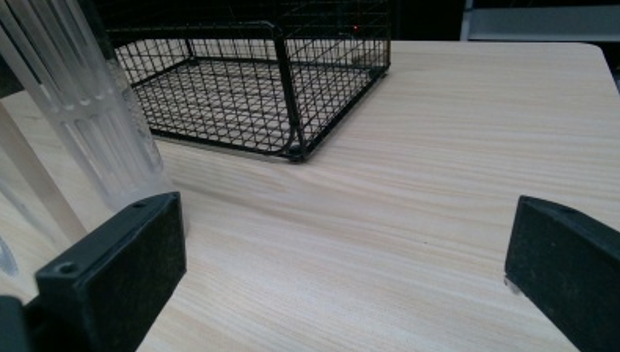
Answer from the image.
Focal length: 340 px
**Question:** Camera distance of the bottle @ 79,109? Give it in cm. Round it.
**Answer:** 15 centimeters

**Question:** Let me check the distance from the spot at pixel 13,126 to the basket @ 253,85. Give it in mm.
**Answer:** 305 millimeters

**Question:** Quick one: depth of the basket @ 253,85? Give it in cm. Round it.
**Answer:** 42 centimeters

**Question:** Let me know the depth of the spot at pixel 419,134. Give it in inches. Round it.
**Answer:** 11 inches

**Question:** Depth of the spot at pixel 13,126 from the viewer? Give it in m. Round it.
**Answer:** 0.14 meters

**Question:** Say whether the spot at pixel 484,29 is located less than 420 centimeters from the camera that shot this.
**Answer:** Yep

